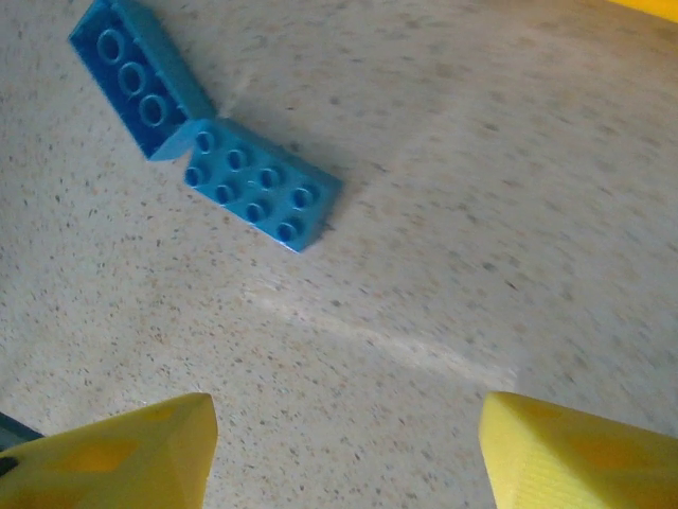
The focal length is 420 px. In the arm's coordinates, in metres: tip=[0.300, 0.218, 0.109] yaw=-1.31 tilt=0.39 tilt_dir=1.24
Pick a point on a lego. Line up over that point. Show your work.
Lego: at (119, 39)
Where the gripper would land: (416, 285)
Offset right in the image ≈ -0.123 m
Offset up in the image ≈ 0.105 m
Image right, in the arm's axes = (cos(yaw), sin(yaw)) = (cos(-1.31), sin(-1.31)) = (0.258, -0.966)
Image up, in the arm's axes = (-sin(yaw), cos(yaw)) = (0.966, 0.258)
Move = offset right * image right + offset up * image up = -0.123 * (0.258, -0.966) + 0.105 * (0.966, 0.258) = (0.070, 0.146) m
Target = tip + move = (0.300, 0.218) + (0.070, 0.146) = (0.370, 0.364) m
Distance to move = sqrt(0.070^2 + 0.146^2) = 0.162 m
Lined up before the move (within 0.02 m)? 0.162 >= 0.02, so no
